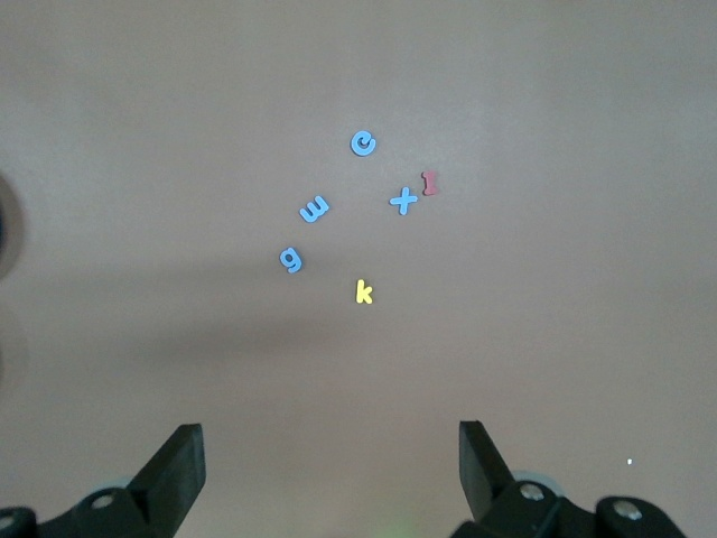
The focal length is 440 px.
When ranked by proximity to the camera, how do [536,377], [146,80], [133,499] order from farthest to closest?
1. [536,377]
2. [146,80]
3. [133,499]

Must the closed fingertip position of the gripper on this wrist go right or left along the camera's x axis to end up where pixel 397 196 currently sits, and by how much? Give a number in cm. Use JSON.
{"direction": "right", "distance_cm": 6.1}

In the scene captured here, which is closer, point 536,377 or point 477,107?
point 477,107

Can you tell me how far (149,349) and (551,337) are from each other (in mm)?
592

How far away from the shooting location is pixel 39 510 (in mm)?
659

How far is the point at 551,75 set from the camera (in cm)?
58.3

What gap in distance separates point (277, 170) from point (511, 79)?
1.115 ft

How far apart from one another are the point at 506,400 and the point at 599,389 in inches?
5.76

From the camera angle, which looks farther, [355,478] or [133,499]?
[355,478]

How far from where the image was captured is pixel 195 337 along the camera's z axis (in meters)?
0.623

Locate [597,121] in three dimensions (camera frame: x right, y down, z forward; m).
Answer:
(0.328, -0.207, 0.595)

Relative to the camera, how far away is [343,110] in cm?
57.9

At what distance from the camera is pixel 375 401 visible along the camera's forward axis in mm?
651

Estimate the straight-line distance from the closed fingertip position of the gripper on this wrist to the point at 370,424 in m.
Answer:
0.524

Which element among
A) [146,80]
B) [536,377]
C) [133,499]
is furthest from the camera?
[536,377]

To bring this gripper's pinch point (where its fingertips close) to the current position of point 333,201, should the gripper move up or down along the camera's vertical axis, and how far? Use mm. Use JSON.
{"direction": "up", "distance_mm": 156}

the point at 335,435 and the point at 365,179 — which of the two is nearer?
the point at 365,179

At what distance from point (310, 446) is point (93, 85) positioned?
587 millimetres

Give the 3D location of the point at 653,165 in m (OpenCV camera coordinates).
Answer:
(0.415, -0.150, 0.609)

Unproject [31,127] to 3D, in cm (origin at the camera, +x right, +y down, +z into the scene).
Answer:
(-43.4, -18.9, 56.7)

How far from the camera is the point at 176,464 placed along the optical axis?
12.7cm

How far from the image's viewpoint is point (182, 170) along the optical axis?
0.584 metres

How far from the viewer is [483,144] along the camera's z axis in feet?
1.950

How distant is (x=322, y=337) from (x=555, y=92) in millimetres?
470

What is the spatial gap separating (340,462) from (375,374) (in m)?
0.153

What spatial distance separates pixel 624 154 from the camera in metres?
0.604

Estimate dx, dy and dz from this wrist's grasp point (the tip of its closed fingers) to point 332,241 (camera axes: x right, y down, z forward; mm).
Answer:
(-29, -101, 445)
